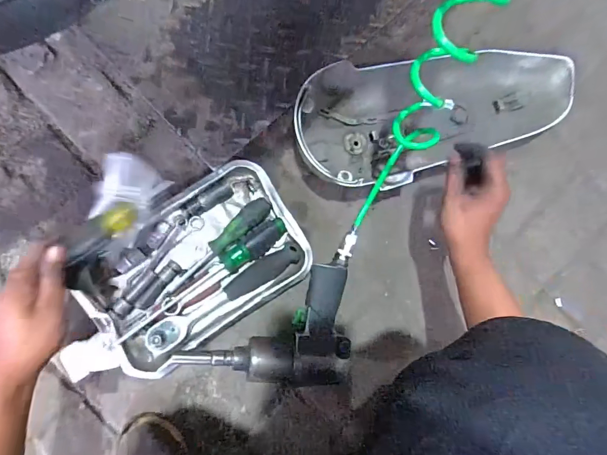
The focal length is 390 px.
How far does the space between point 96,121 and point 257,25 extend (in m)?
0.285

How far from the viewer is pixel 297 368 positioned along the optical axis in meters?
0.531

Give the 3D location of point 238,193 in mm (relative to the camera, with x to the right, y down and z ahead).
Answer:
(-100, -53, 591)

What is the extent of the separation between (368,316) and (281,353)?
0.553ft

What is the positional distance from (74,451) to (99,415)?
0.183 feet

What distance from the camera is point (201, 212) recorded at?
57.3cm

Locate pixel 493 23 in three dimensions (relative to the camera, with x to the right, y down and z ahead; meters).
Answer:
(0.328, -0.352, 0.660)

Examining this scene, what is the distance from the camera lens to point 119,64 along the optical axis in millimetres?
566

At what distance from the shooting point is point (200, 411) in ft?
1.852

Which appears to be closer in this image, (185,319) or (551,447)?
(551,447)

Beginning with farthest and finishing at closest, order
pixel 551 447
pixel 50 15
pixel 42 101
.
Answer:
pixel 42 101, pixel 50 15, pixel 551 447

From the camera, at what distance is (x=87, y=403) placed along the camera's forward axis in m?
0.551

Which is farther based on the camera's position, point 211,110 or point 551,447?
point 211,110

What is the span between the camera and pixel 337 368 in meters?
0.534

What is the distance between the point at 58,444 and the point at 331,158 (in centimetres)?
56.2

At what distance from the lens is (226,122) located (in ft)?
1.903

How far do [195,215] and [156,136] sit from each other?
13.4cm

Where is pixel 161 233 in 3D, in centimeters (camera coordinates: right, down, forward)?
(-20.5, 0.9, 55.4)

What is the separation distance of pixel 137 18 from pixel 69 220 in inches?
12.40

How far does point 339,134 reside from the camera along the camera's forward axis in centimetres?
61.4

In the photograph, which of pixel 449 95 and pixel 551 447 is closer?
pixel 551 447

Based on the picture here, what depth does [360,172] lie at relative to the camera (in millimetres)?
597

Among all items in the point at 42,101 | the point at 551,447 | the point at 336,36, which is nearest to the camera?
the point at 551,447
